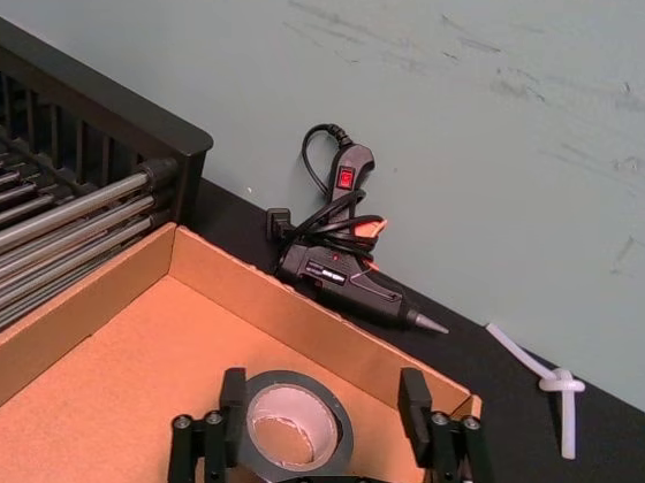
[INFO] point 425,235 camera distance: 13.1 in
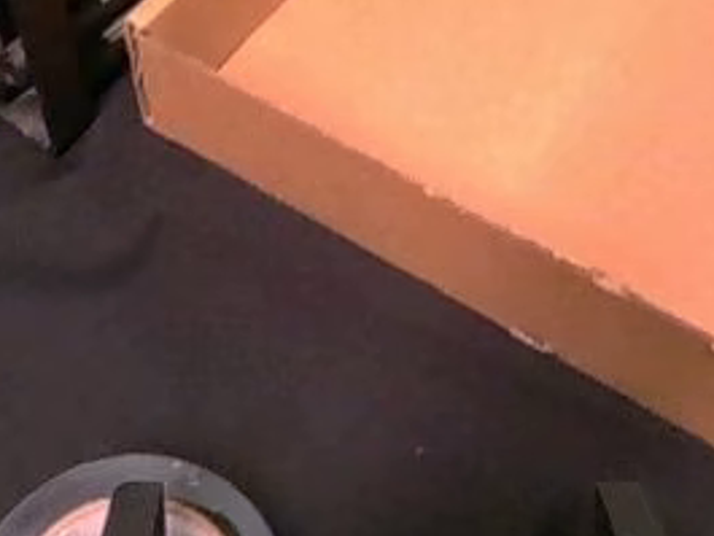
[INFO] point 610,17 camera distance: 12.2 in
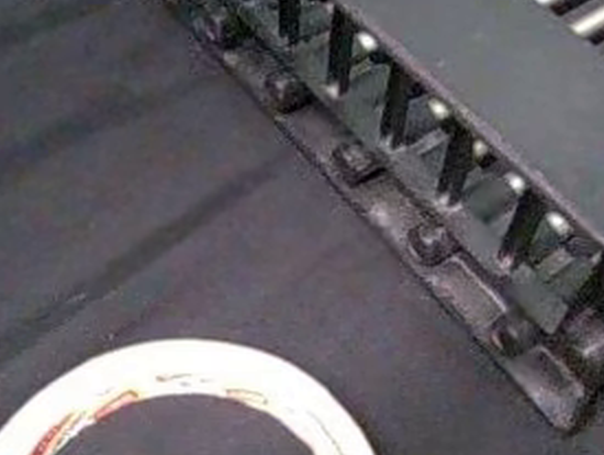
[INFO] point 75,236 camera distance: 9.2 in
